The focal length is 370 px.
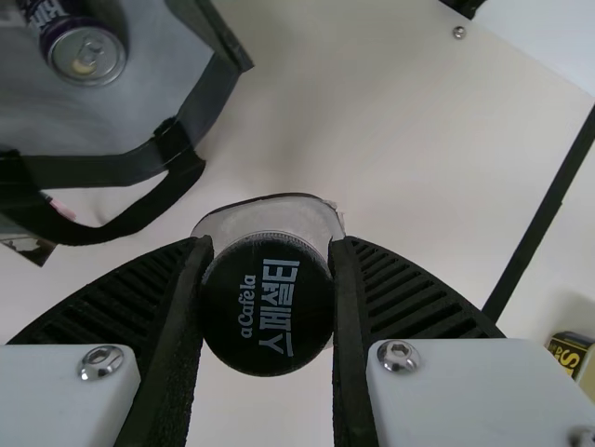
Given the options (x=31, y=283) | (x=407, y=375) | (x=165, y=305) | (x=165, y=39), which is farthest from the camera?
(x=31, y=283)

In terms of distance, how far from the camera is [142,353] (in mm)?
71

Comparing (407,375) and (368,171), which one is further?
(368,171)

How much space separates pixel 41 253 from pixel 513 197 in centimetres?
46.4

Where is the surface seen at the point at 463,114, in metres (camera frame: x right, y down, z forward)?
(0.168, -0.111, 0.370)

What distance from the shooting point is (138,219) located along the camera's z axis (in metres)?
0.34

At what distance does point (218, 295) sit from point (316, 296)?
27 millimetres

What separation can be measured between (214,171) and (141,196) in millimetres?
73

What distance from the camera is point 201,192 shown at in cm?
35.2

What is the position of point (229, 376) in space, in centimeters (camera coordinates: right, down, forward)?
(-6.5, 14.4, 34.2)

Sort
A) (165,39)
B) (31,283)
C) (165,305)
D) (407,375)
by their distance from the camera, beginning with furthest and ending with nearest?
(31,283)
(165,39)
(165,305)
(407,375)

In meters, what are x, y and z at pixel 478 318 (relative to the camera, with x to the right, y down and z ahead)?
(0.038, 0.020, 0.077)

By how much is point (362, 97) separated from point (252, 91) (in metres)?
0.11

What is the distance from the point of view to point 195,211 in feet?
1.15

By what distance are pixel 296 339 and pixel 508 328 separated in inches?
13.45

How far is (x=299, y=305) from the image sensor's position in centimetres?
9.9

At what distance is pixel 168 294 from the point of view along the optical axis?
0.292 ft

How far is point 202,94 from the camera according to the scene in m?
0.26

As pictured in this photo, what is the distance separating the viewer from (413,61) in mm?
370

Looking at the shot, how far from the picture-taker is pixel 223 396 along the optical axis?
0.34 m

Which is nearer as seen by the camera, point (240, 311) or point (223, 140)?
point (240, 311)

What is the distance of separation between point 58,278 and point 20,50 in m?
0.20
